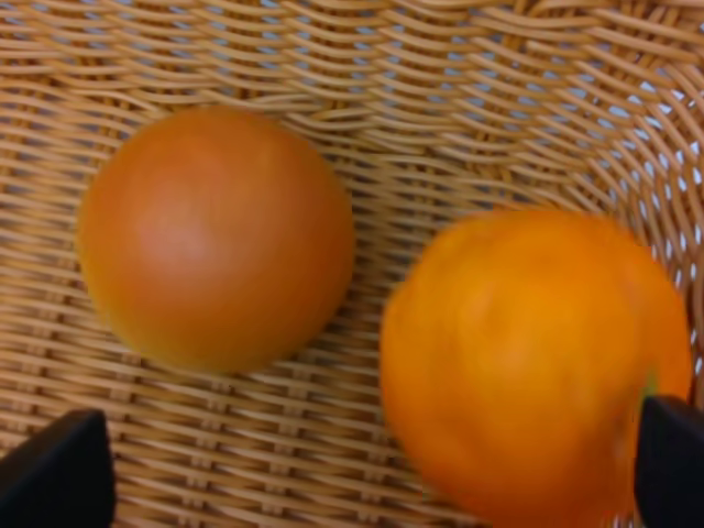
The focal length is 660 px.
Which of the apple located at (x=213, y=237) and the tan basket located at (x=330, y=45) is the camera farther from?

the tan basket

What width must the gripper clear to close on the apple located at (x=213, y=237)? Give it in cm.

7.1 centimetres

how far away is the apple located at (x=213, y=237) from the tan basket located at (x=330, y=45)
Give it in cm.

7.2 centimetres

